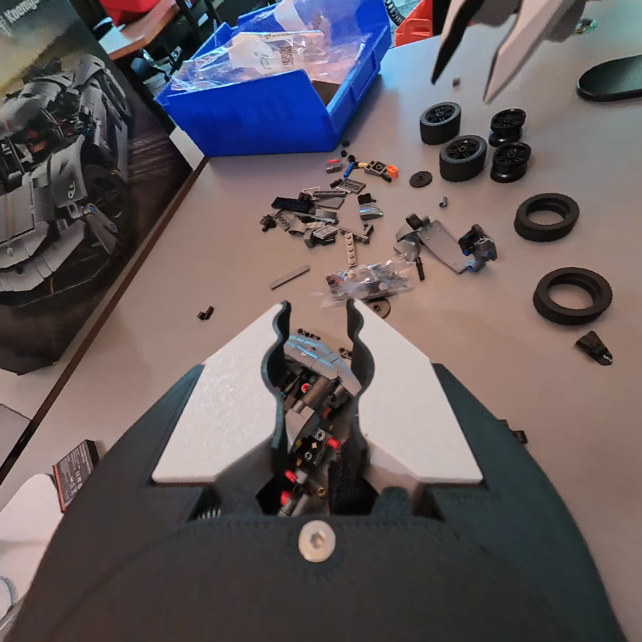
The wheel near x=440, y=122 appears at a camera distance of 33.9cm.
Point x=207, y=69 appears at a camera distance of 38.3cm.
The blue bin near x=271, y=110 appears at a camera distance of 39.9cm.
Point x=634, y=21 appears at a camera distance of 34.8cm.
The part-built grey car near x=312, y=386 appears at a camera distance of 21.0cm.
The grey table near x=540, y=421 appears at a camera distance of 19.4cm.
